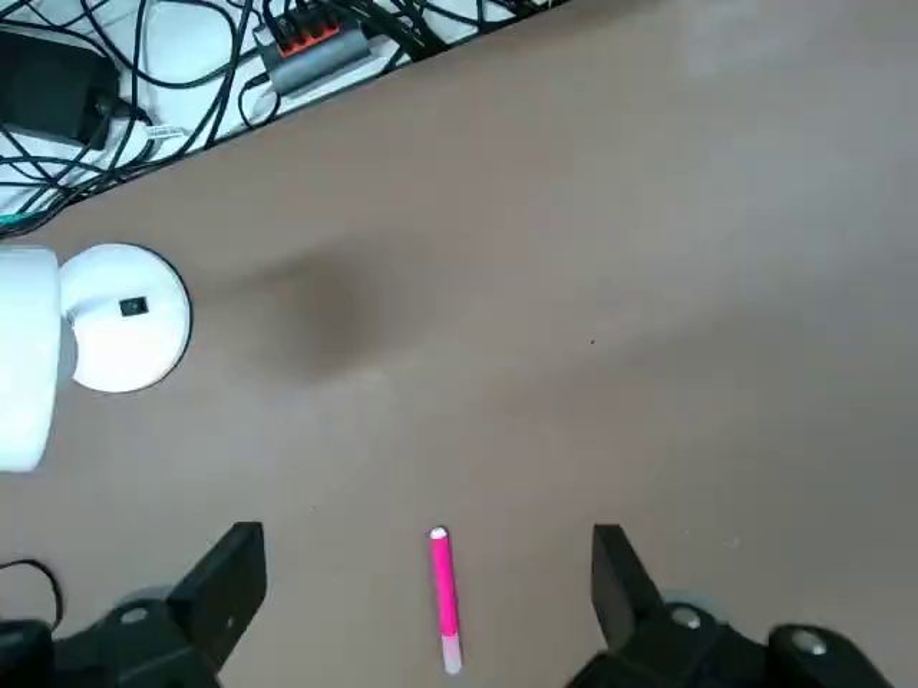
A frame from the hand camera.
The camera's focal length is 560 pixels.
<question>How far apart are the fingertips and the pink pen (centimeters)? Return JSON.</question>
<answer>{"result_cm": 37.6}</answer>
